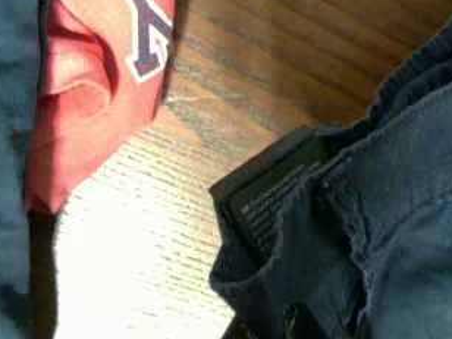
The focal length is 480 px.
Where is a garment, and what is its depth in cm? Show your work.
Location: (110, 27)
Edges: (49, 44), (167, 61)
Apparent size = √((167 − 49)² + (61 − 44)²) = 119 px
Actual size ≈ 3.6 cm
Depth = focal length × actual size ÷ apparent size = 480 × 3.6 ÷ 119 = 14.5 cm
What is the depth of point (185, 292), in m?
0.208
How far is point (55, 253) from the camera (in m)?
0.196
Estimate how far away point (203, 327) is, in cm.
21.2
